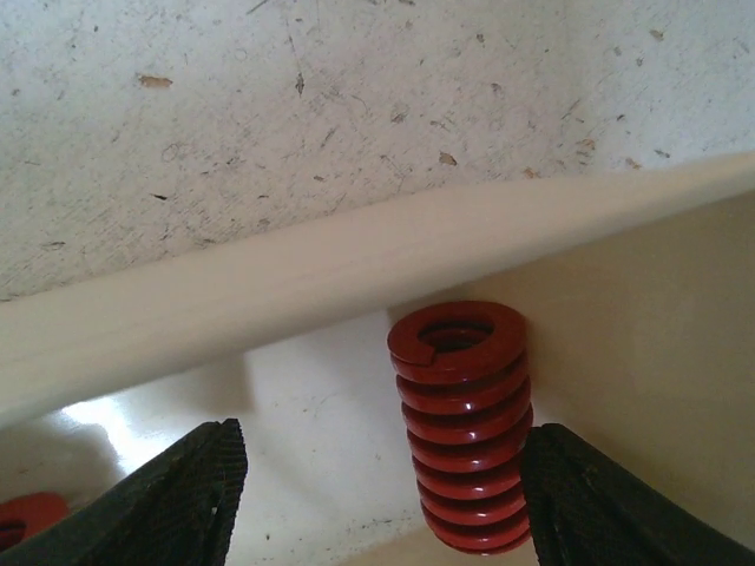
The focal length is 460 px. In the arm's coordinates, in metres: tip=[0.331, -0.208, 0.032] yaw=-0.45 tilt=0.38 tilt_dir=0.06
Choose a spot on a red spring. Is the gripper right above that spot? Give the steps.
Red spring: pixel (457, 353)
Where the gripper would land: (360, 401)
Error right in the picture ≈ 0.014 m
Error up in the picture ≈ 0.021 m
Picture right, in the arm's axes = (cos(yaw), sin(yaw)) = (cos(-0.45), sin(-0.45)) = (0.900, -0.435)
Picture up, in the arm's axes = (-sin(yaw), cos(yaw)) = (0.435, 0.900)
Move = error right × picture right + error up × picture up = 0.014 × (0.900, -0.435) + 0.021 × (0.435, 0.900) = (0.022, 0.013) m
New position = tip + move = (0.331, -0.208) + (0.022, 0.013) = (0.353, -0.195) m
Distance to move = √(0.022² + 0.013²) = 0.026 m
Lined up (within 0.02 m)? 0.026 ≥ 0.02, so no
